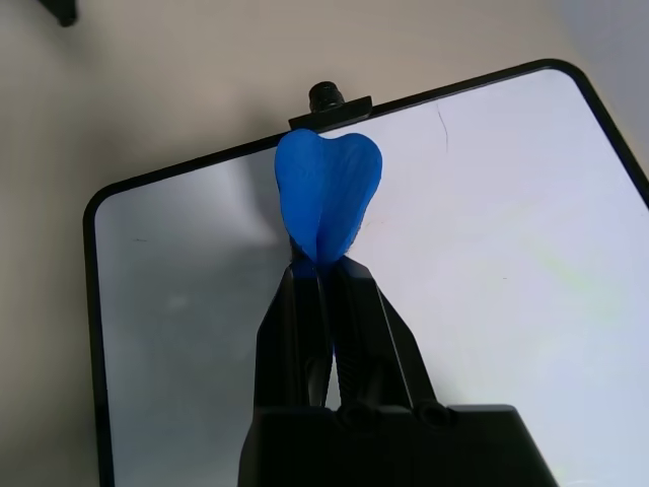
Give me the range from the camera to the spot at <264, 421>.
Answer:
64mm.
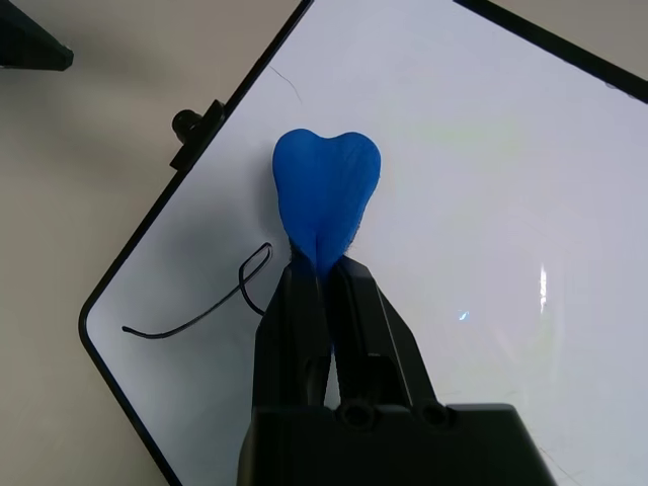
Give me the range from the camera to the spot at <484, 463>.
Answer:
59mm.
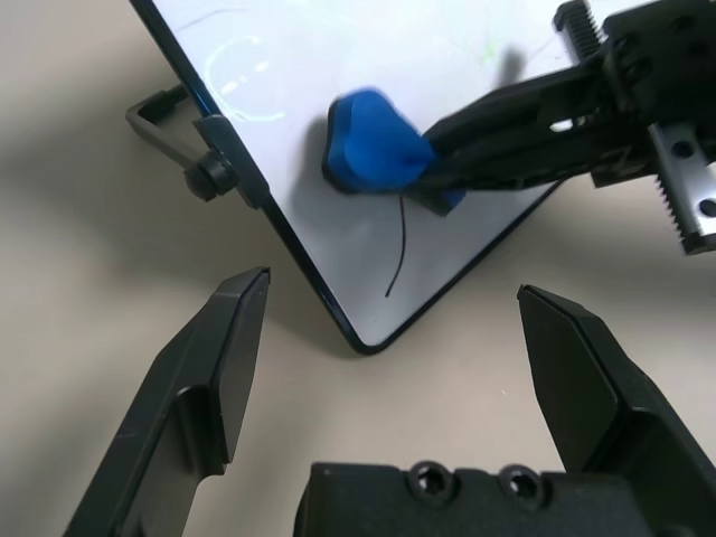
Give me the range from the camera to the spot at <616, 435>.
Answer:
81mm.
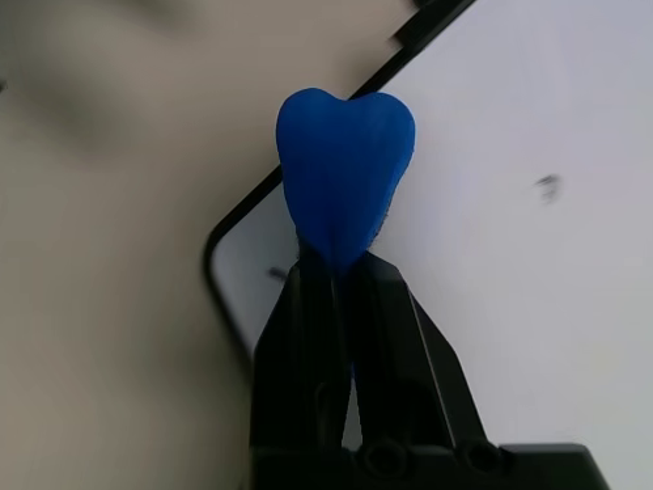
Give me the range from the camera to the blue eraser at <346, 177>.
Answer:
115mm.
